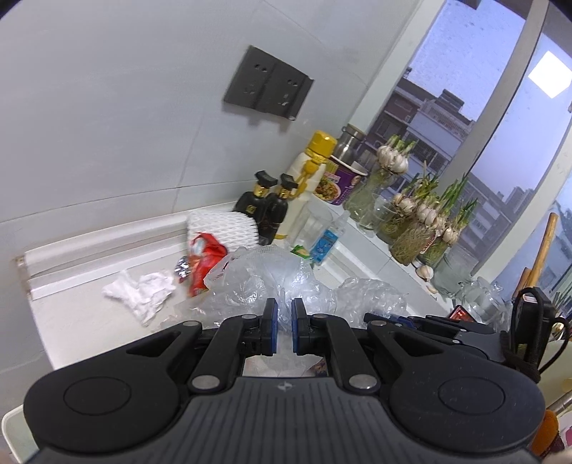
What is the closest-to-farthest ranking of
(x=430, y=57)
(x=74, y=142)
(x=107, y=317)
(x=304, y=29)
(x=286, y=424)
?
1. (x=286, y=424)
2. (x=74, y=142)
3. (x=107, y=317)
4. (x=304, y=29)
5. (x=430, y=57)

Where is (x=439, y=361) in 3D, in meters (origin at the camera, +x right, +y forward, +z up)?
(0.044, 0.062, -0.036)

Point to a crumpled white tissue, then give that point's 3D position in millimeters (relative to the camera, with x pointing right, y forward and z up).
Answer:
[141, 294], at (-189, 291, -70)

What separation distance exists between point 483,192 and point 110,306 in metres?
0.793

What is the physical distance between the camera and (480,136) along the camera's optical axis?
490 millimetres

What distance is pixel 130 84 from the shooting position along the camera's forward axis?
0.196 meters

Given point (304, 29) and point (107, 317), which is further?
point (304, 29)

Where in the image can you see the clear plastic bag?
(264, 281)

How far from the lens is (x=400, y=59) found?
51.0 cm

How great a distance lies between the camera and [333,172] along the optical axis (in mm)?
560

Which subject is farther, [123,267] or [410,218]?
[410,218]

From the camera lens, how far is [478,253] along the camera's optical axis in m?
0.532

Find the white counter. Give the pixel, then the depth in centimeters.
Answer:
(89, 321), 23.8 centimeters

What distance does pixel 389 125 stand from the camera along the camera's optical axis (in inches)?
23.08

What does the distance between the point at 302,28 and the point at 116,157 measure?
1.051ft

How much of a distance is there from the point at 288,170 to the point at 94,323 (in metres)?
0.445

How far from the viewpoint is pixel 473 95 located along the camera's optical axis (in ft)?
1.521

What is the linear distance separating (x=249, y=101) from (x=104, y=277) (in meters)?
0.328

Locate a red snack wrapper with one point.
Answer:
(203, 262)

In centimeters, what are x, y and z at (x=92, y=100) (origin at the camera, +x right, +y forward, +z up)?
(-19.2, 17.3, 13.6)

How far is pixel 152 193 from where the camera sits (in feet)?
1.064
